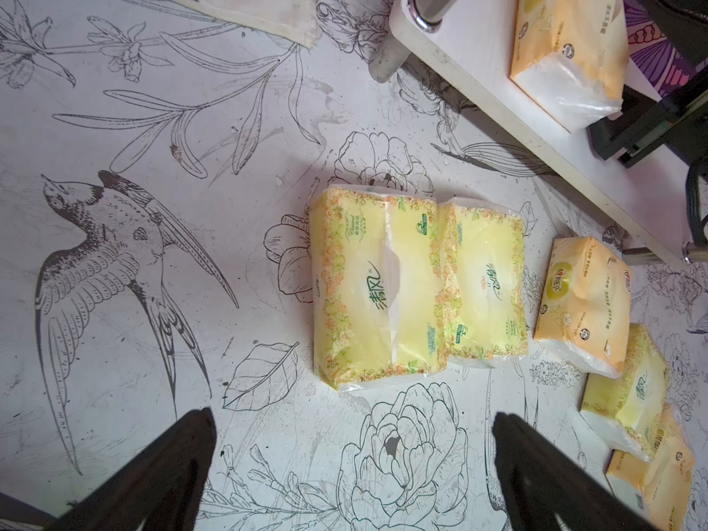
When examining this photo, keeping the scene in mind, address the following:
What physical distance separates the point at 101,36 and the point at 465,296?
297 millimetres

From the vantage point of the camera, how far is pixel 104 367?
16.9 centimetres

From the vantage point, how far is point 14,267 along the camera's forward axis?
0.156 metres

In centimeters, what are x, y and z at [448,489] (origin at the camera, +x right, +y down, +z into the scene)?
(8.4, 18.6, 26.7)

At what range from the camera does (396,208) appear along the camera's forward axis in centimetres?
21.4

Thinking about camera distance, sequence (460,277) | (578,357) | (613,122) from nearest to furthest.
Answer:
(460,277)
(613,122)
(578,357)

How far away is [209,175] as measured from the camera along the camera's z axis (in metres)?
0.200

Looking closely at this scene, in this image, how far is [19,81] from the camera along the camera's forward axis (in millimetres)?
161

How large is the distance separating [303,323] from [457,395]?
16.4 centimetres

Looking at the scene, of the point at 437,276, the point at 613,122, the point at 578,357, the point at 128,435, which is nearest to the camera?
the point at 128,435

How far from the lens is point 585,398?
1.185 ft

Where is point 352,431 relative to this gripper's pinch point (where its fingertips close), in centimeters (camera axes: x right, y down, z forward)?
(-0.2, 7.0, 13.4)

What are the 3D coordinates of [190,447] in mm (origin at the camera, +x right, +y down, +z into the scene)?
(-45, 47, 83)

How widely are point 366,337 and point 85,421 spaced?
160 millimetres

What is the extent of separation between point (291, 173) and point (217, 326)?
0.378 ft

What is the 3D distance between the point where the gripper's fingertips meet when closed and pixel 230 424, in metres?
0.135

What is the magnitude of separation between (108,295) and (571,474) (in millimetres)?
219

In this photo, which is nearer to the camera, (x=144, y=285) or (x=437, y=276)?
(x=144, y=285)

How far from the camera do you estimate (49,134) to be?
0.165 m

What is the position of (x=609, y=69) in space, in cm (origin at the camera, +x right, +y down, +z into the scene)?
(21.4, -15.3, 24.5)

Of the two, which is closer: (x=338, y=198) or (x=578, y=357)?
(x=338, y=198)

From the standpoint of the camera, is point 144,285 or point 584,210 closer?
point 144,285

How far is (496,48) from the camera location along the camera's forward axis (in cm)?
24.5

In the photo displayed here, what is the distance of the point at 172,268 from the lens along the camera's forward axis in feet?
0.614

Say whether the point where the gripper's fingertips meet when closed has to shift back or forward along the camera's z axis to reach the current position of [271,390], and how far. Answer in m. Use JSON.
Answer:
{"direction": "forward", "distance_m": 0.111}

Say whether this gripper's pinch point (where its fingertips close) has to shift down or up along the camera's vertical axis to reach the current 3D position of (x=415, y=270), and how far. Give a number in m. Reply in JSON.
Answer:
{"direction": "up", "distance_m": 0.046}

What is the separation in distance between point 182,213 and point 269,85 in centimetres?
11.2
